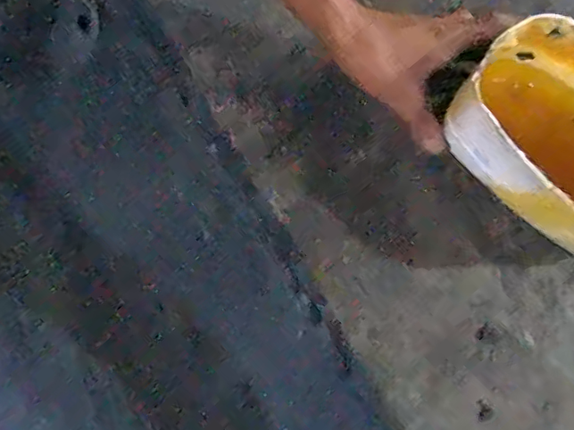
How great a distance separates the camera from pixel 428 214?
18.38 inches

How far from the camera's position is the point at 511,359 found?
45.0 centimetres

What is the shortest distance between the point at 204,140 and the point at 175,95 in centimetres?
4.5

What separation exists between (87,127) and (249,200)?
14.4cm

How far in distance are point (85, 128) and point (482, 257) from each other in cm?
34.9

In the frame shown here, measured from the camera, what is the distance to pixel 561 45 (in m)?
0.421

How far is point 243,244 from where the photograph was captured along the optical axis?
46.6cm

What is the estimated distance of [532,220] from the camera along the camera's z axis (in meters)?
0.448

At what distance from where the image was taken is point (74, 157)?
0.425 metres

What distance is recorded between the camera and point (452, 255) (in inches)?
18.32

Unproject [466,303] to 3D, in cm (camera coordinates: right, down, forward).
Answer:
(15.6, 7.7, 46.1)

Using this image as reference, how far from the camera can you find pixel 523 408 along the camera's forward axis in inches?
17.42

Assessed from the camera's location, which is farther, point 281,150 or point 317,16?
point 281,150

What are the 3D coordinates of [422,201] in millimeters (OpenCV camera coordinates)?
(120, -12, 466)

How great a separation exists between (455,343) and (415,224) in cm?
10.7

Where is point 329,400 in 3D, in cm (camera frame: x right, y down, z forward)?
(3.5, 15.1, 43.9)

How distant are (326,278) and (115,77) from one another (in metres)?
0.243

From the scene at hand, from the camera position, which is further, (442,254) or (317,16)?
(442,254)

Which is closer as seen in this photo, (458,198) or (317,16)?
(317,16)

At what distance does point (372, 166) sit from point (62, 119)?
0.839ft

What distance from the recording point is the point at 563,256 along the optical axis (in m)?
0.453
